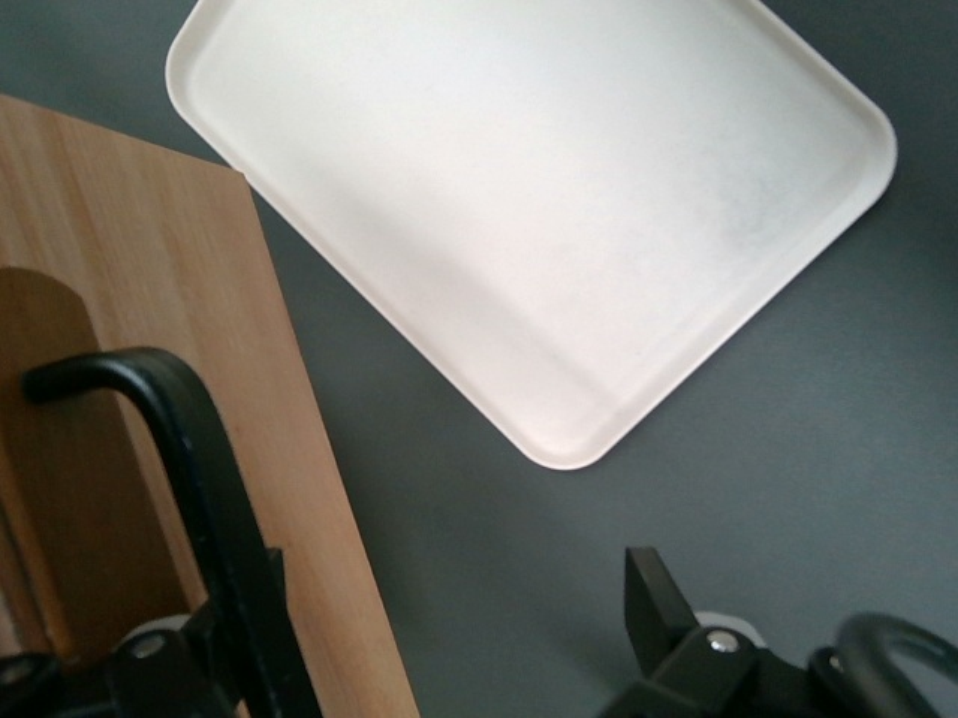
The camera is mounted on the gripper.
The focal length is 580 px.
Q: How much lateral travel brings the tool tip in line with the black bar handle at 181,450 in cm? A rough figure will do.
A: Left by 5 cm
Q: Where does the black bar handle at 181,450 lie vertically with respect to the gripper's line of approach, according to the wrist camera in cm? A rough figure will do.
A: Up by 4 cm
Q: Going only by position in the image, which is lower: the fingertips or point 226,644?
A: Point 226,644
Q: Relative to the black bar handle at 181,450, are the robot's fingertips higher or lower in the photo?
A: Lower
